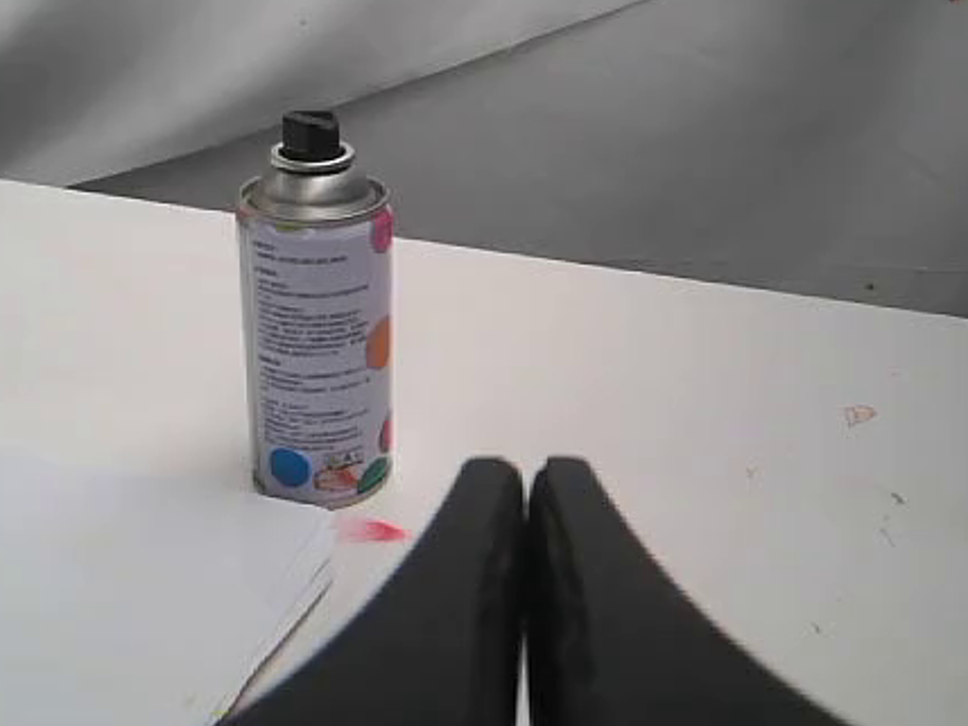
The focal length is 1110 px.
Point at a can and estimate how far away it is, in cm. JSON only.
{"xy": [317, 222], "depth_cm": 42.3}
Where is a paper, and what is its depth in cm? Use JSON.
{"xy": [16, 625], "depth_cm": 41.2}
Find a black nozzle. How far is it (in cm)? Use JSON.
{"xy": [308, 132], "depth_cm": 43.1}
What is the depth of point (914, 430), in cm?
58.1
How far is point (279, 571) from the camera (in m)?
0.441
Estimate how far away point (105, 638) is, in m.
0.407
